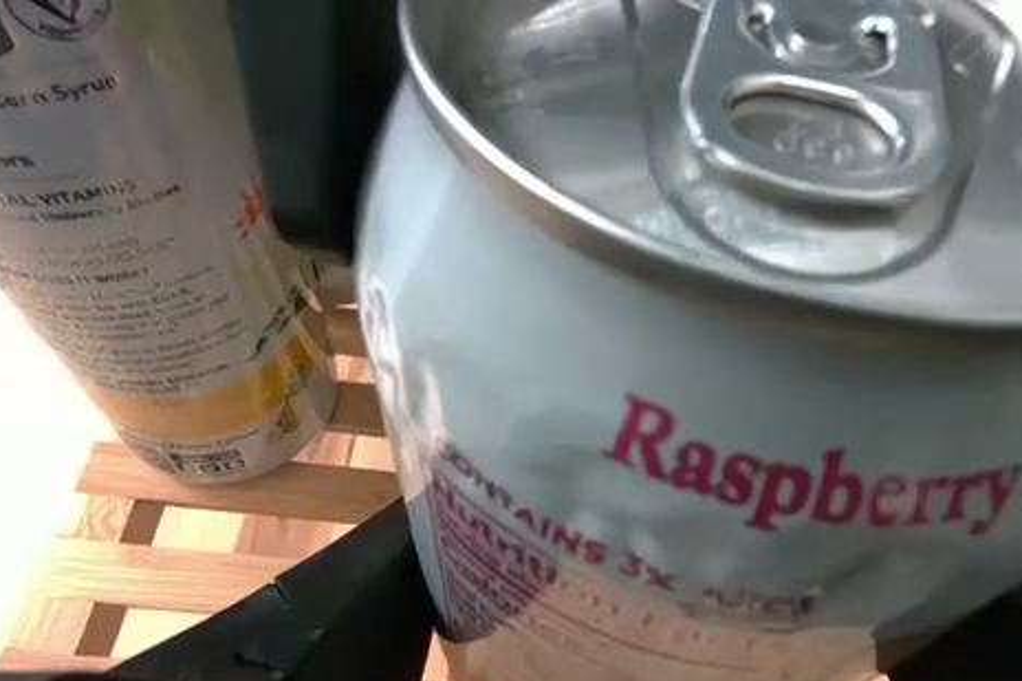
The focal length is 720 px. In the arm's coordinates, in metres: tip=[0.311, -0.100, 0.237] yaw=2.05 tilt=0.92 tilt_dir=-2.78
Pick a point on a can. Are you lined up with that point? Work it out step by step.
Can: pixel (62, 133)
Going straight down, the gripper lands at: (649, 527)
Offset right in the picture ≈ -0.087 m
Offset up in the picture ≈ 0.042 m
Picture right, in the arm's axes = (cos(yaw), sin(yaw)) = (cos(2.05), sin(2.05)) = (-0.461, 0.887)
Picture up, in the arm's axes = (-sin(yaw), cos(yaw)) = (-0.887, -0.461)
Move = offset right * picture right + offset up * picture up = -0.087 * (-0.461, 0.887) + 0.042 * (-0.887, -0.461) = (0.003, -0.097) m
Target = tip + move = (0.311, -0.100) + (0.003, -0.097) = (0.314, -0.197) m
Distance to move = sqrt(0.003^2 + (-0.097)^2) = 0.097 m
Lined up (within 0.02 m)? 0.097 >= 0.02, so no
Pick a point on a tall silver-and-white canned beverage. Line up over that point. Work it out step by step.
Tall silver-and-white canned beverage: pixel (796, 250)
Going straight down, the gripper lands at: (649, 527)
Offset right in the picture ≈ -0.002 m
Offset up in the picture ≈ -0.002 m
Picture right, in the arm's axes = (cos(yaw), sin(yaw)) = (cos(2.05), sin(2.05)) = (-0.461, 0.887)
Picture up, in the arm's axes = (-sin(yaw), cos(yaw)) = (-0.887, -0.461)
Move = offset right * picture right + offset up * picture up = -0.002 * (-0.461, 0.887) + (-0.002) * (-0.887, -0.461) = (0.003, -0.001) m
Target = tip + move = (0.311, -0.100) + (0.003, -0.001) = (0.314, -0.101) m
Distance to move = sqrt(0.003^2 + (-0.001)^2) = 0.003 m
Already lined up (within 0.02 m)? 0.003 < 0.02, so yes
